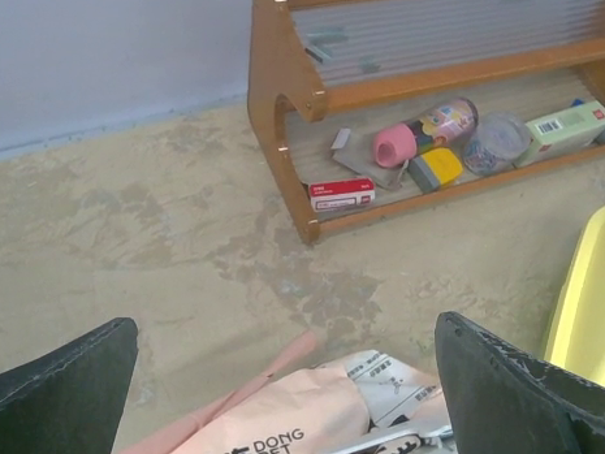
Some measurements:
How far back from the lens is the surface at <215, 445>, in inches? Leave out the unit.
11.3
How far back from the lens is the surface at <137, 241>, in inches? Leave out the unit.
19.7
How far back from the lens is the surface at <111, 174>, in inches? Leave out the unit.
21.0
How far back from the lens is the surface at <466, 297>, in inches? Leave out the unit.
20.2
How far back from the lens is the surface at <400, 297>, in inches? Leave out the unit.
19.9
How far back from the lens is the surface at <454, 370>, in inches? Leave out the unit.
5.0
